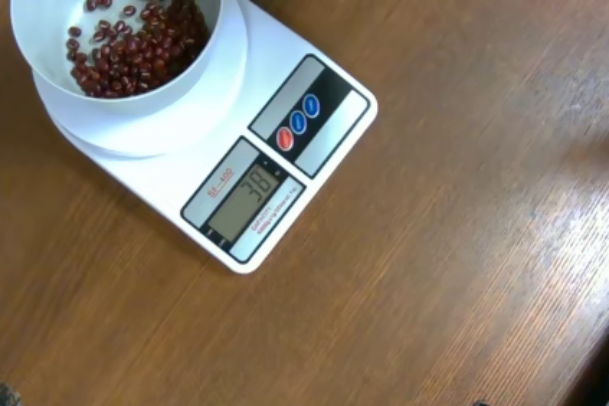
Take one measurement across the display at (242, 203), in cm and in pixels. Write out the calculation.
True size ≈ 5.2 cm
Opposite edges: (219, 233), (268, 172)
Size in pixels = √((268 - 219)² + (233 - 172)²) = 78 px
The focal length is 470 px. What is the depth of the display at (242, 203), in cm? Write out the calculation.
Distance = focal length · true size / size in pixels = 470 · 5.2 / 78 = 31.3 cm
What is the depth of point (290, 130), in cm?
31.5
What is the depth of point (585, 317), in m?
0.312
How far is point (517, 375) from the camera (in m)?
0.309
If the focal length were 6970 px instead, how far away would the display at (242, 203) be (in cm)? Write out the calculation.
Distance = focal length · true size / size in pixels = 6970 · 5.2 / 78 = 464.7 cm
